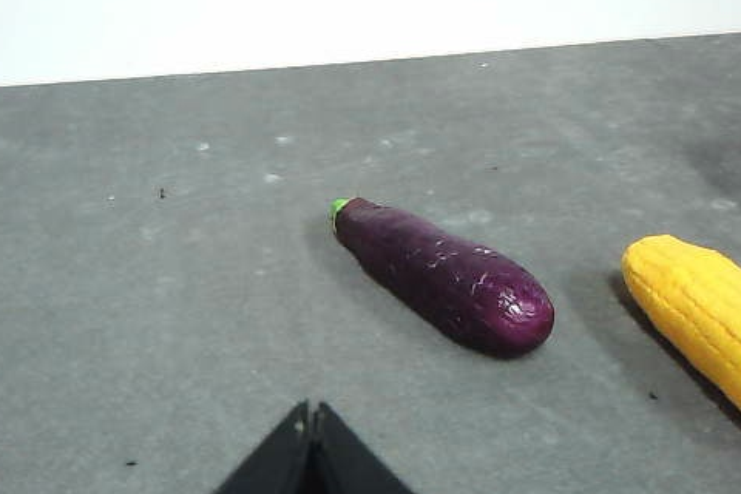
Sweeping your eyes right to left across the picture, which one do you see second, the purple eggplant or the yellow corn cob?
The purple eggplant
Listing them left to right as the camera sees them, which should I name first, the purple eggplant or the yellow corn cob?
The purple eggplant
